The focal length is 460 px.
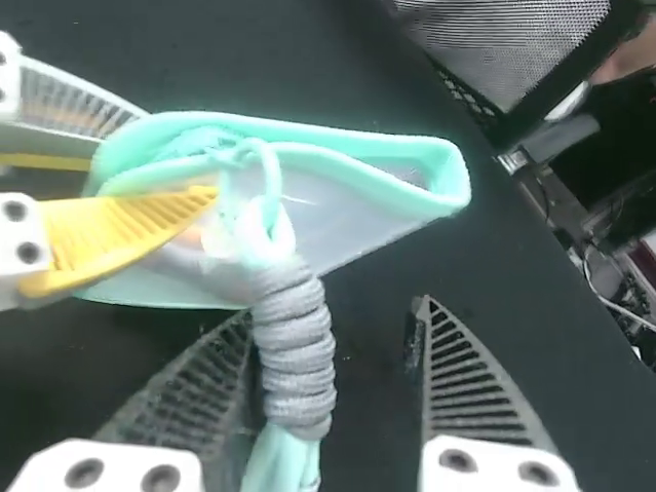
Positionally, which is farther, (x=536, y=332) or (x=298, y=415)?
(x=536, y=332)

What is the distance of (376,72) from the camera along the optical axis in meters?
0.49

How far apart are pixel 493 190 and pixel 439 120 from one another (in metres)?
0.09

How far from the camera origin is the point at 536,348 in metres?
0.42

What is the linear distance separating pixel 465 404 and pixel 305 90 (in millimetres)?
394

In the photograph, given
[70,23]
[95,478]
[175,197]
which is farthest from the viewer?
[70,23]

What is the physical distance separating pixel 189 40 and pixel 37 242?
0.36 meters

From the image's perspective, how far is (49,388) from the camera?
0.28m

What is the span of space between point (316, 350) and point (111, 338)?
0.24 m

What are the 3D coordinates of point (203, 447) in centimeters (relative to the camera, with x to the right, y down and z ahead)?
(-2.1, 3.5, 8.1)

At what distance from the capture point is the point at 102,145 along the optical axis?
143 mm

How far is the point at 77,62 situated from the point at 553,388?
48.0 centimetres

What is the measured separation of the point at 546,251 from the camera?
1.541ft

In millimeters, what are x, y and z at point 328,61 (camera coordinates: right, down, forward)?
(0, -186, 468)

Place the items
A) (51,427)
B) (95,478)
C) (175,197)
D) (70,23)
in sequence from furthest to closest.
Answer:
1. (70,23)
2. (51,427)
3. (175,197)
4. (95,478)

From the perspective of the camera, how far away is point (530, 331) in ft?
1.38

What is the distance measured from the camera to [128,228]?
13.7 centimetres

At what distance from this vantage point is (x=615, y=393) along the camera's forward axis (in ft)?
1.41

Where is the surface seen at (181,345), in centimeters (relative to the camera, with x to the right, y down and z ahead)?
(-9.9, 6.7, 31.4)

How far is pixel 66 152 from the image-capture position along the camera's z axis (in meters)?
0.15

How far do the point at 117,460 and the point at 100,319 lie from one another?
259 mm

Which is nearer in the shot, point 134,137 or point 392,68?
point 134,137
